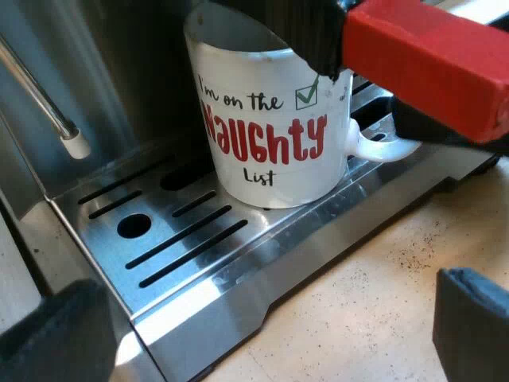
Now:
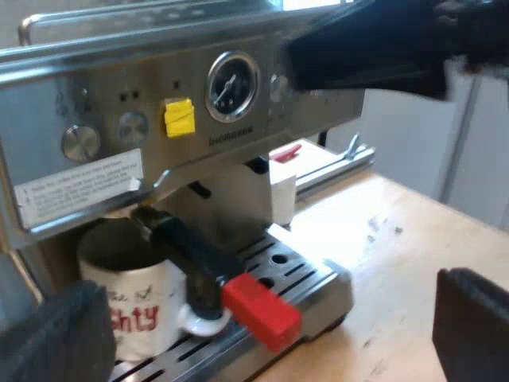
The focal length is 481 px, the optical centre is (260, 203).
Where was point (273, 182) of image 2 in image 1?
out of view
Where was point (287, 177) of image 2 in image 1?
out of view
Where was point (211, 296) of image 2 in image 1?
[318, 49]
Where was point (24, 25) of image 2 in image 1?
out of view
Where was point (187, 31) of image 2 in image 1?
out of view
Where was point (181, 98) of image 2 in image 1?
out of view
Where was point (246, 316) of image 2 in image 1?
[406, 70]
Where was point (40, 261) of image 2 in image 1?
[45, 63]
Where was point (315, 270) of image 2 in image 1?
hidden
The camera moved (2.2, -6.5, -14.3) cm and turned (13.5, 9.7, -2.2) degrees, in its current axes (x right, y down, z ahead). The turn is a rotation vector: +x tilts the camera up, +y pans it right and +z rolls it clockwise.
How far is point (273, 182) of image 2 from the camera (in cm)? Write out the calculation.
Match in image 1: out of view, so can't triangulate
Depth: about 63.7 cm
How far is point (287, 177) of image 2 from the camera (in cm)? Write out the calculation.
Match in image 1: out of view, so can't triangulate
Depth: about 64.9 cm
